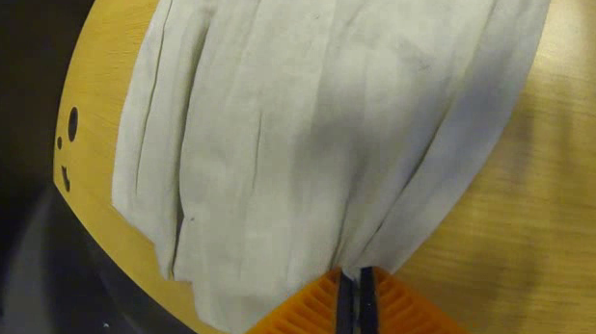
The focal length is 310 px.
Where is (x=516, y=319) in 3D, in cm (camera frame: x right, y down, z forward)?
(10.1, 9.2, 10.8)

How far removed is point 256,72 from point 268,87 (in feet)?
0.04

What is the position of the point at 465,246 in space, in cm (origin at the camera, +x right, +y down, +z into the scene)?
(7.4, 4.4, 12.3)

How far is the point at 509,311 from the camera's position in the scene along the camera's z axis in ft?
0.36

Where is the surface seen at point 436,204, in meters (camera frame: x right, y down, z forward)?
(0.060, 0.020, 0.124)

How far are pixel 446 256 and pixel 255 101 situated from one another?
132 mm

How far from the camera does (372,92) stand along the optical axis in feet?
0.43

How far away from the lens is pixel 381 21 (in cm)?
12.6

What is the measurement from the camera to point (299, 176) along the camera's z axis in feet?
0.50

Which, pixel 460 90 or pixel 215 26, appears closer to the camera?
pixel 460 90

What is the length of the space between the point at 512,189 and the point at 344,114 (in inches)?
3.38

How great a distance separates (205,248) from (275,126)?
0.338 ft

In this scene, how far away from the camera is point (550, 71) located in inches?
3.74

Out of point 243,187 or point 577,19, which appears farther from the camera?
point 243,187

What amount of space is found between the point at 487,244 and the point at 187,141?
0.602ft

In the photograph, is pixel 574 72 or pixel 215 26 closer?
pixel 574 72

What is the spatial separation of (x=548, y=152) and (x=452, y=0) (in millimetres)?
91

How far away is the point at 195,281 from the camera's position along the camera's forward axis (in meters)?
0.20

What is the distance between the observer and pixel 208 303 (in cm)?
19.8

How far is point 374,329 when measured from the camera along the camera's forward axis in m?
0.09

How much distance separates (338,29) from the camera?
0.14 meters
